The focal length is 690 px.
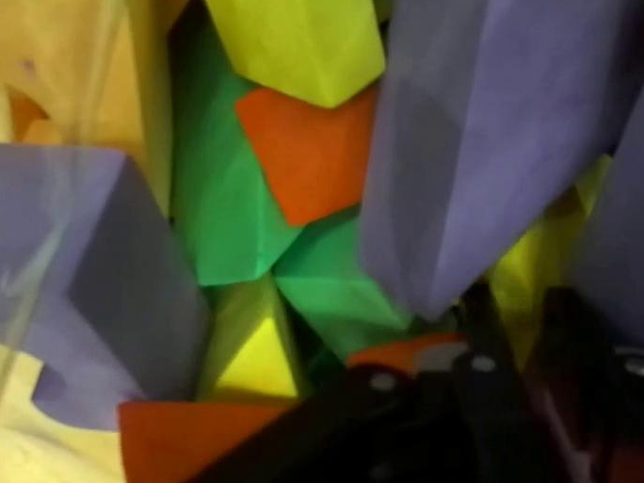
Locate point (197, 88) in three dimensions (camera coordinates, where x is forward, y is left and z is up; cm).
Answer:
(16.6, 2.8, 3.6)

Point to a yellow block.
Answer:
[534,261]

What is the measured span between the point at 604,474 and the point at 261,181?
0.09m

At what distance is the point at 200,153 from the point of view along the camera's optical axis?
0.17m

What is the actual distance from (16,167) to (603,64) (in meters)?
0.10

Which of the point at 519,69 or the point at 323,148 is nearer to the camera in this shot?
the point at 519,69

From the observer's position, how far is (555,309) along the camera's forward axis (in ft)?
0.50

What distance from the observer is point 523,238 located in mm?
150

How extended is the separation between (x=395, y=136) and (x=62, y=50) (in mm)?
73

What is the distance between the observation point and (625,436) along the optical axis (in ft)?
0.37

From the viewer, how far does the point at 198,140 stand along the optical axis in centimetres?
16.8

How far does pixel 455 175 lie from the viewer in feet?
0.41

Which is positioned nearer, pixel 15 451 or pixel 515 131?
pixel 515 131

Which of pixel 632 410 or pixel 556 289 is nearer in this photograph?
pixel 632 410

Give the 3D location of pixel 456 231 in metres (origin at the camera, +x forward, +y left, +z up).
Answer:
(0.134, -0.026, 0.002)

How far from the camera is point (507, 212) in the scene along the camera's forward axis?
5.25 inches

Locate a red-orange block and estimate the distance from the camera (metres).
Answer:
(313,152), 0.153 metres

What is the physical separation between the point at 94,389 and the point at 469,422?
0.09 m

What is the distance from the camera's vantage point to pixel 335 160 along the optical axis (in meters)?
0.15
